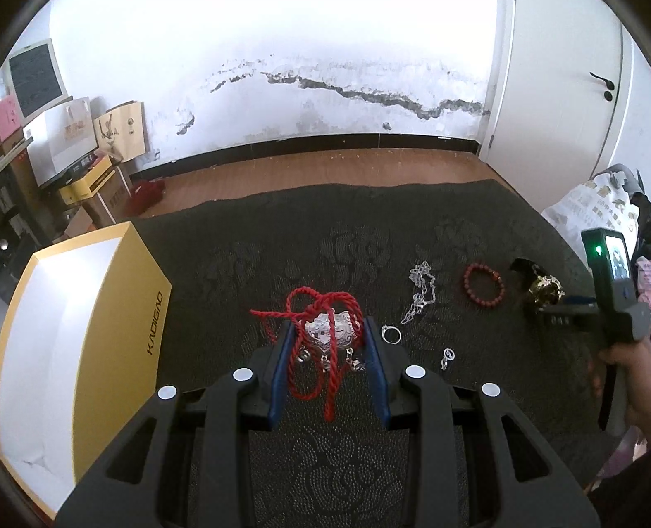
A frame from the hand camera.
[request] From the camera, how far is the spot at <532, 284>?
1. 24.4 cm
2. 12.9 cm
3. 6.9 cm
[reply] 1. 24.4 cm
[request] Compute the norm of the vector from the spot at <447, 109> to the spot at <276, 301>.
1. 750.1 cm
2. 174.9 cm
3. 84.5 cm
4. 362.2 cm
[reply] 2. 174.9 cm
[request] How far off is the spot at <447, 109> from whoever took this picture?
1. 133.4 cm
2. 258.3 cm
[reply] 1. 133.4 cm
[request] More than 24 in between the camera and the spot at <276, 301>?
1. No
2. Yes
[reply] 1. No
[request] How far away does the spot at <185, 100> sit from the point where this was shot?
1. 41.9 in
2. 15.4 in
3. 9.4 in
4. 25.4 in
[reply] 1. 41.9 in
